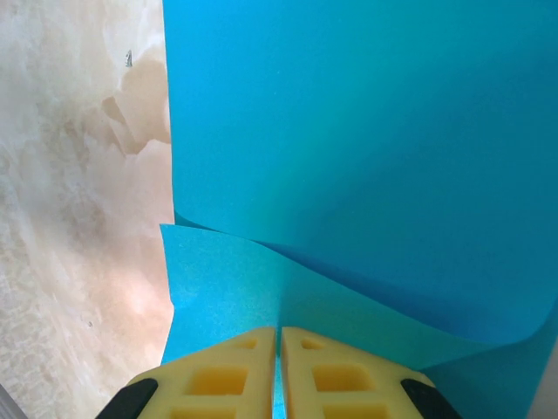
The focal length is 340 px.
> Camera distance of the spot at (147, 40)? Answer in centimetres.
About 10 centimetres from the camera.
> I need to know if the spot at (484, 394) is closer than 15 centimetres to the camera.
yep
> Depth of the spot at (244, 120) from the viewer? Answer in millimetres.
It's about 82 millimetres away.
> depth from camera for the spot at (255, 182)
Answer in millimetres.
The depth is 84 millimetres.
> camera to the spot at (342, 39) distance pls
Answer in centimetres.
6 centimetres from the camera.
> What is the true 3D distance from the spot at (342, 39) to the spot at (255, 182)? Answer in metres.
0.04 metres
